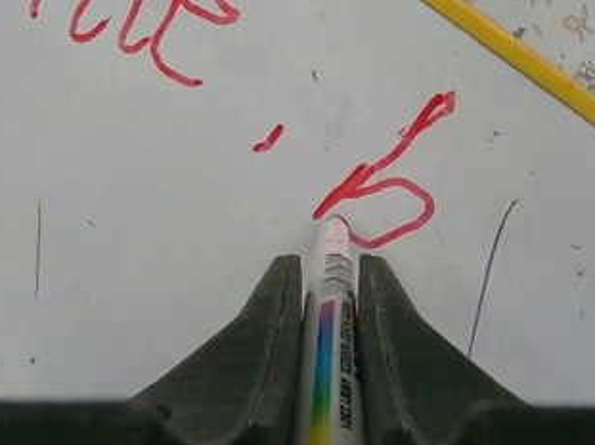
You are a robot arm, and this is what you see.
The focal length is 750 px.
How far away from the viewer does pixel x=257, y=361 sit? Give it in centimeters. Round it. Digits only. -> 9
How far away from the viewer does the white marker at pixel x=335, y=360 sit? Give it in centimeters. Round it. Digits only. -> 11
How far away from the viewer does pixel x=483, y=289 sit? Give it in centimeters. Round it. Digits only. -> 20
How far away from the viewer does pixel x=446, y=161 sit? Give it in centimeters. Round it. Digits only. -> 19
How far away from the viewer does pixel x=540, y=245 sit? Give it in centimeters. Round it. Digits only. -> 19
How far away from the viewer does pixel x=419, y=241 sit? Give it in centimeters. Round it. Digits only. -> 20
